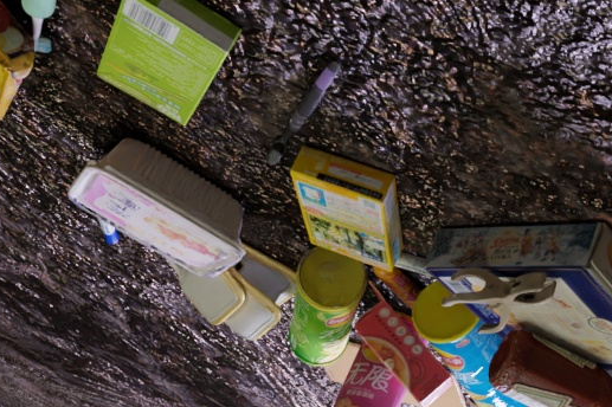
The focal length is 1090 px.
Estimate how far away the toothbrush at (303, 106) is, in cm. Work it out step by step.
Opposite edges: (338, 61), (268, 163)
Physical size across the view ≈ 10.0 cm
Size in the image = √((338 − 268)² + (163 − 61)²) = 124 px
Distance = focal length × physical size / size in the image = 1090 × 10.0 / 124 = 87.9 cm
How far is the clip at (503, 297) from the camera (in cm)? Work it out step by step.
Opposite edges: (451, 293), (549, 299)
Physical size across the view ≈ 8.1 cm
Size in the image = √((549 − 451)² + (299 − 293)²) = 98 px
Distance = focal length × physical size / size in the image = 1090 × 8.1 / 98 = 90.1 cm
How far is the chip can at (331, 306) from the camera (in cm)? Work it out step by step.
Opposite edges: (342, 255), (303, 363)
Physical size across the view ≈ 12.5 cm
Size in the image = √((342 − 303)² + (363 − 255)²) = 115 px
Distance = focal length × physical size / size in the image = 1090 × 12.5 / 115 = 118.5 cm
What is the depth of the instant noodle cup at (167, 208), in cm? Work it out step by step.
Opposite edges: (88, 163), (243, 257)
Physical size across the view ≈ 18.4 cm
Size in the image = √((243 − 88)² + (257 − 163)²) = 181 px
Distance = focal length × physical size / size in the image = 1090 × 18.4 / 181 = 110.8 cm
